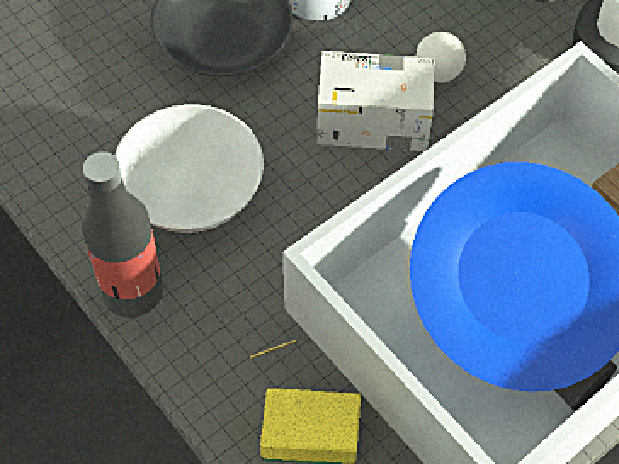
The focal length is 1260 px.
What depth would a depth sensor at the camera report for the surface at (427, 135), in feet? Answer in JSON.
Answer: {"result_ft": 4.4}
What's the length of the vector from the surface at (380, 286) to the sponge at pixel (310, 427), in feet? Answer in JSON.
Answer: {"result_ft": 0.6}
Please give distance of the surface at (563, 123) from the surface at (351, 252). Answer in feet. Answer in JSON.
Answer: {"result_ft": 1.0}
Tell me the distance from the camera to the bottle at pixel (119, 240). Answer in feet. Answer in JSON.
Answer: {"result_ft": 3.8}
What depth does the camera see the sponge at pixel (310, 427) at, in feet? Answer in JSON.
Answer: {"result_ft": 3.9}
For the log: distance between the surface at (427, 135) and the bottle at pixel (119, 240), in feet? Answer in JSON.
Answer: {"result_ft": 1.2}
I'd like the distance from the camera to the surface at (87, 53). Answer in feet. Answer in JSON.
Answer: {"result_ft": 4.7}
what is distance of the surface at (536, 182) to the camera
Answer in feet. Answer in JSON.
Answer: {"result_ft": 4.0}
